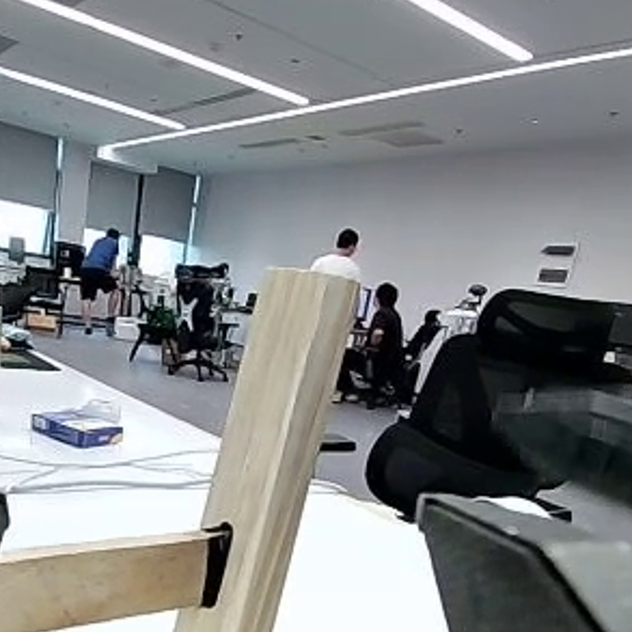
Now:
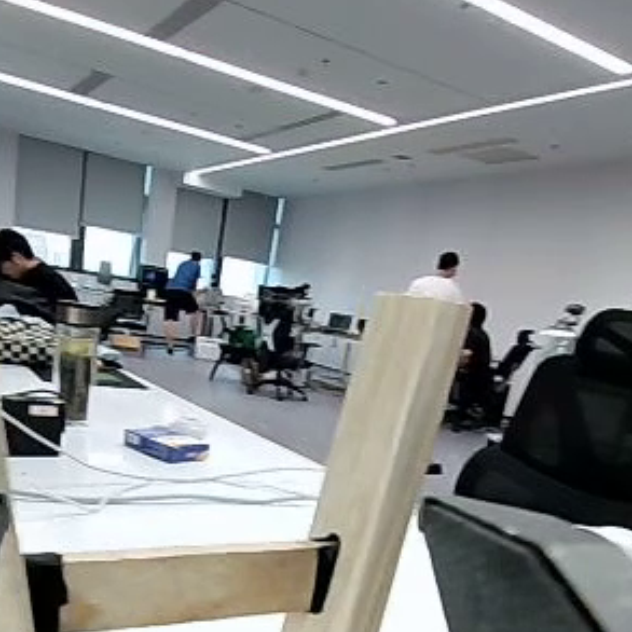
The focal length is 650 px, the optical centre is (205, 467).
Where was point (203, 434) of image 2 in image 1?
[117, 417]
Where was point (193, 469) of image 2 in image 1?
[105, 453]
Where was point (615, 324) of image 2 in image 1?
[513, 304]
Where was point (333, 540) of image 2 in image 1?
[225, 529]
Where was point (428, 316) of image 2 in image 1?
[316, 291]
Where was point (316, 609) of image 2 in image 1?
[208, 603]
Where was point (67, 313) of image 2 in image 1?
out of view
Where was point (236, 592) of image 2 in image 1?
[120, 590]
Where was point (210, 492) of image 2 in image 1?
[120, 478]
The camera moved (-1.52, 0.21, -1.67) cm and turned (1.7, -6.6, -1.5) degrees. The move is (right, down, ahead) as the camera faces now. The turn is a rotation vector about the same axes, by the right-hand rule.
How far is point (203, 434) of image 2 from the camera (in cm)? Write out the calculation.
In image 1: (117, 417)
Lens distortion: small
Without the rotation = (117, 417) rotated by (-1.7, 6.6, 1.5) degrees = (194, 435)
Disparity in x = 194 - 203 = -9 px, too small to triangulate
Estimated depth: about 101.6 cm
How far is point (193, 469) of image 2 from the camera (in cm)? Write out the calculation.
In image 1: (105, 453)
Lens distortion: small
Without the rotation = (105, 453) rotated by (-1.7, 6.6, 1.5) degrees = (181, 471)
Disparity in x = 181 - 193 = -12 px
Pixels from centre = 181 - 205 = -24 px
Depth = (focal length * move right - pixels from centre * move ahead) / disparity = (650 * (-1.52) - (-24) * (-1.67)) / (-12) = (-988 - 40.08) / (-12) = -1028.08 / (-12) = 85.7 cm
